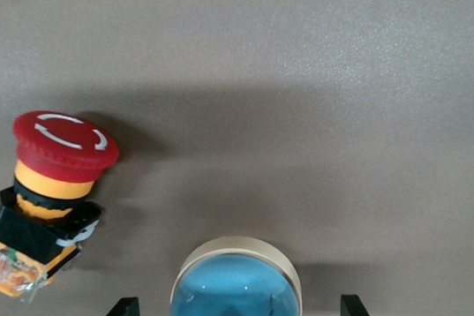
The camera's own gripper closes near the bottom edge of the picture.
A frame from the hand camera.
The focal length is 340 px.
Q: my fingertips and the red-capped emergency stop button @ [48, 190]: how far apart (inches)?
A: That's about 3.8 in.
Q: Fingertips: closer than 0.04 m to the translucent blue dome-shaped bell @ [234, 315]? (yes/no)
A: Yes.
